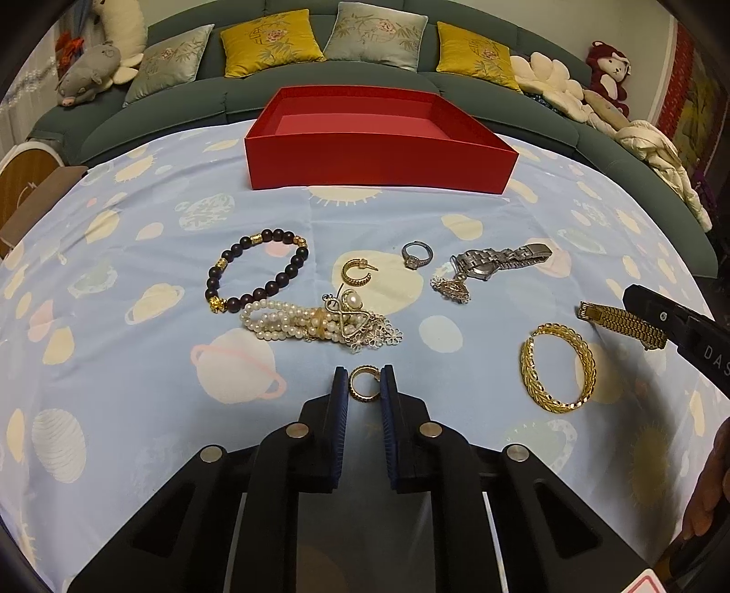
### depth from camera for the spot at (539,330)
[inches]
About 6.0 inches from the camera.

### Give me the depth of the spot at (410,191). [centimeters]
It's roughly 21.9 centimeters from the lens.

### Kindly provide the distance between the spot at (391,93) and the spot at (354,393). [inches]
16.8 inches

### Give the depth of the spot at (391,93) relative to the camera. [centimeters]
About 34.0 centimeters from the camera.

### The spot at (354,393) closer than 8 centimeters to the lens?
no

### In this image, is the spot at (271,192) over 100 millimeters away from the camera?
yes

